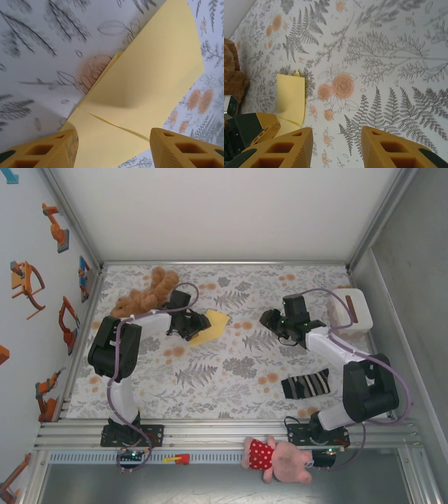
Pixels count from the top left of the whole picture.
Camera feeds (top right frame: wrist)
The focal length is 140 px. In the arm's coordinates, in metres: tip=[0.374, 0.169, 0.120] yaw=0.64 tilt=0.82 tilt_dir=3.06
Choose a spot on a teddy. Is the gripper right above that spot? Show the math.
Teddy: at (231, 70)
Where the gripper would land: (388, 113)
Error right in the image ~ -0.411 m
Error up in the image ~ 0.089 m
Image right, in the arm's axes = (cos(yaw), sin(yaw)) = (cos(0.64), sin(0.64)) = (0.802, 0.597)
Image up, in the arm's axes = (-sin(yaw), cos(yaw)) = (-0.597, 0.802)
Move = error right * image right + error up * image up = -0.411 * (0.802, 0.597) + 0.089 * (-0.597, 0.802) = (-0.383, -0.174) m
New position = tip + move = (0.374, 0.169) + (-0.383, -0.174) = (-0.009, -0.005) m
Length of the move = sqrt((-0.383)**2 + (-0.174)**2) = 0.421 m
Lined up (within 0.02 m)? 0.421 >= 0.02, so no
